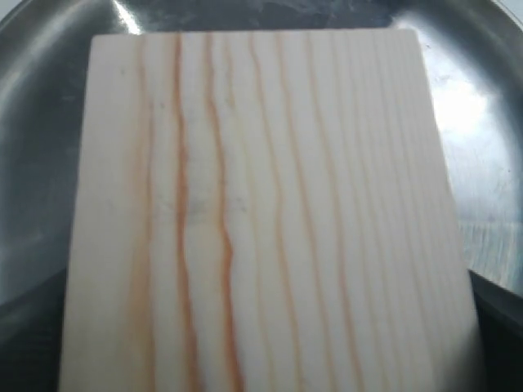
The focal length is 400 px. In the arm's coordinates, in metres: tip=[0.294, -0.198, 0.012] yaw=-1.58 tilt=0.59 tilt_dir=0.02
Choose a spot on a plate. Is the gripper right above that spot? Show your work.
Plate: at (482, 162)
Where the gripper would land: (265, 285)
Offset right in the image ≈ 0.086 m
Offset up in the image ≈ 0.047 m
Image right, in the arm's axes = (cos(yaw), sin(yaw)) = (cos(-1.58), sin(-1.58)) = (-0.009, -1.000)
Image up, in the arm's axes = (-sin(yaw), cos(yaw)) = (1.000, -0.009)
Move = offset right × image right + offset up × image up = 0.086 × (-0.009, -1.000) + 0.047 × (1.000, -0.009) = (0.046, -0.086) m
New position = tip + move = (0.294, -0.198) + (0.046, -0.086) = (0.340, -0.284) m
Length of the move = √(0.046² + (-0.086)²) = 0.098 m
Lined up (within 0.02 m)? 0.098 ≥ 0.02, so no
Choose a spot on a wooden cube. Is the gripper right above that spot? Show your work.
Wooden cube: at (262, 220)
Where the gripper would land: (265, 285)
Offset right in the image ≈ 0.000 m
Offset up in the image ≈ 0.014 m
Image right, in the arm's axes = (cos(yaw), sin(yaw)) = (cos(-1.58), sin(-1.58)) = (-0.009, -1.000)
Image up, in the arm's axes = (-sin(yaw), cos(yaw)) = (1.000, -0.009)
Move = offset right × image right + offset up × image up = 0.000 × (-0.009, -1.000) + 0.014 × (1.000, -0.009) = (0.014, 0.000) m
New position = tip + move = (0.294, -0.198) + (0.014, 0.000) = (0.308, -0.198) m
Length of the move = √(0.014² + 0.000²) = 0.014 m
Lined up (within 0.02 m)? 0.014 < 0.02, so yes
